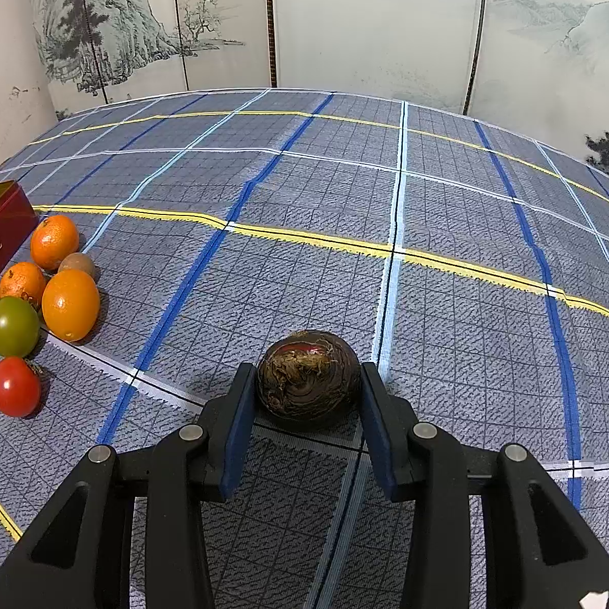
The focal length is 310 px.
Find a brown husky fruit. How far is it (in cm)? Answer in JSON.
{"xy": [307, 378], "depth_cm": 10.2}
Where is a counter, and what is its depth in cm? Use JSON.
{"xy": [461, 211], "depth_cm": 20.3}
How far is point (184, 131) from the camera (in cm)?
31.0
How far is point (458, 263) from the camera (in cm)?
16.9
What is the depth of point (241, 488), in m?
0.098
